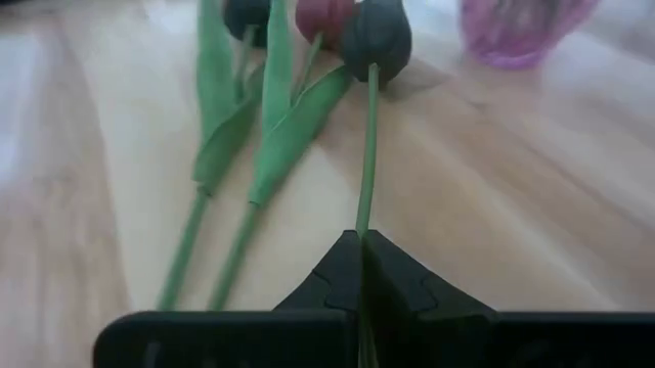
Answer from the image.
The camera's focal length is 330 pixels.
depth to pixel x=214, y=179: 13.8 centimetres
d(pixel x=264, y=175, pixel x=300, y=147): 2.2 centimetres
depth separation pixel x=504, y=302 to pixel x=300, y=147: 4.4 centimetres
pixel x=483, y=259 distance to camera: 11.1 centimetres
distance between pixel x=483, y=259 and pixel x=22, y=342: 15.1 centimetres
pixel x=214, y=179 ↔ pixel x=504, y=302 distance: 11.5 centimetres
